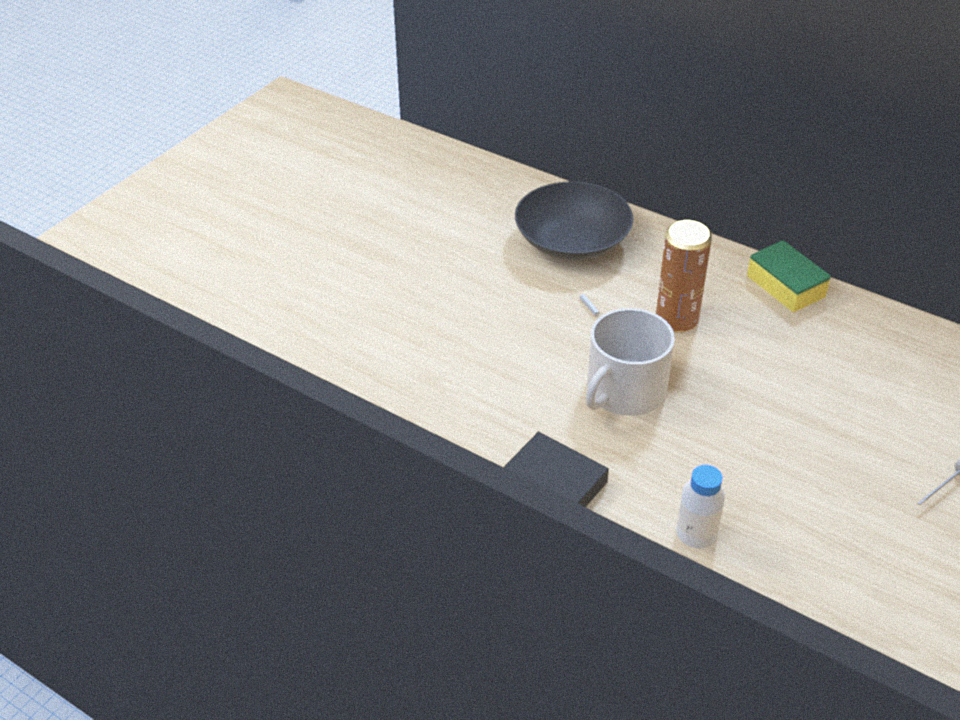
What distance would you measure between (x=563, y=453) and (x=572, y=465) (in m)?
0.019

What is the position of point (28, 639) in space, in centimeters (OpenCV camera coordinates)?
(-63.5, 39.3, 169.6)

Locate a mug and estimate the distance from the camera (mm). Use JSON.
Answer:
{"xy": [625, 378], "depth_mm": 1315}

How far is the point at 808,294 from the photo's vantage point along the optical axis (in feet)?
4.821

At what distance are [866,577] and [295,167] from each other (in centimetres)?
96.2

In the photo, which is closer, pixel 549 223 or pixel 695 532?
pixel 695 532

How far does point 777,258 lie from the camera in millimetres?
1500

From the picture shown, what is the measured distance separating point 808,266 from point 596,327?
0.318 metres

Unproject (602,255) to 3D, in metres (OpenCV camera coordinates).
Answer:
(0.159, -0.136, 1.563)

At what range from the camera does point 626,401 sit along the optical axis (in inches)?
52.69

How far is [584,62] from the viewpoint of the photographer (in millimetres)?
1940

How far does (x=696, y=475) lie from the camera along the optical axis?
1.174 m

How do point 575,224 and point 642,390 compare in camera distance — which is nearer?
point 642,390

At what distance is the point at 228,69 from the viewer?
3093 mm

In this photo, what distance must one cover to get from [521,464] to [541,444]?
0.036 meters

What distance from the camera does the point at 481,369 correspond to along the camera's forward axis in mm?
1409

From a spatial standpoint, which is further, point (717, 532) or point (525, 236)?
point (525, 236)

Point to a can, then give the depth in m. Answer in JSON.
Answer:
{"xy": [683, 274], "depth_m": 1.387}

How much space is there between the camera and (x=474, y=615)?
0.928 metres
